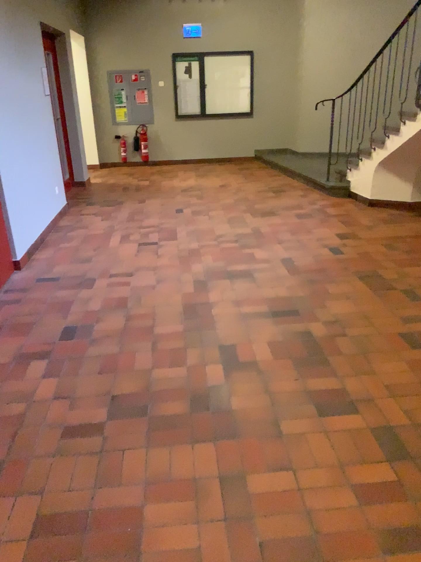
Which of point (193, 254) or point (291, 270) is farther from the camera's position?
point (193, 254)

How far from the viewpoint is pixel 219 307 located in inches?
131

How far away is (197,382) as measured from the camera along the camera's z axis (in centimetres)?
252

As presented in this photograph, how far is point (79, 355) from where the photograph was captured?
2.80 metres

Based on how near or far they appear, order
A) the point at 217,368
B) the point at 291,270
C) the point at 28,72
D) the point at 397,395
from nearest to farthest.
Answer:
the point at 397,395 < the point at 217,368 < the point at 291,270 < the point at 28,72

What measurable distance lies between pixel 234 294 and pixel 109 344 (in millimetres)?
1067

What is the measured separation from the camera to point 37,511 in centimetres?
177

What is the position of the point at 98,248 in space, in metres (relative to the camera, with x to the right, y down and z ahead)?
(-1.10, -0.26, 4.61)

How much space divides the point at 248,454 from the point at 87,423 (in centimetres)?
78

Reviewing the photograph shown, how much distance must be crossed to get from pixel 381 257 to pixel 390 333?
4.67ft

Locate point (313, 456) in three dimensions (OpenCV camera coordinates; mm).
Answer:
(443, 773, 1983)

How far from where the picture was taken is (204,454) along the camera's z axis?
6.63 ft

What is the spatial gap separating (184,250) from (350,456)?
9.32 ft

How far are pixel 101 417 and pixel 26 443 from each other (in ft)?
1.14

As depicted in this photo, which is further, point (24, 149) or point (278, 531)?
point (24, 149)

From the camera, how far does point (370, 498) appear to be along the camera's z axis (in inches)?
70.0

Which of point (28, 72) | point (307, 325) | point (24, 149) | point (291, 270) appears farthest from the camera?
point (28, 72)

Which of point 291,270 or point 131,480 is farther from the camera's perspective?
point 291,270

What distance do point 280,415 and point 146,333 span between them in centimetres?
113

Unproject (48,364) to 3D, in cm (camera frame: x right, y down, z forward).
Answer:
(-94, 52, 271)

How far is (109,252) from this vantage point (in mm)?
4484

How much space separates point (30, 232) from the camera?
14.5 feet

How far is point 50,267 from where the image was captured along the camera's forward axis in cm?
414
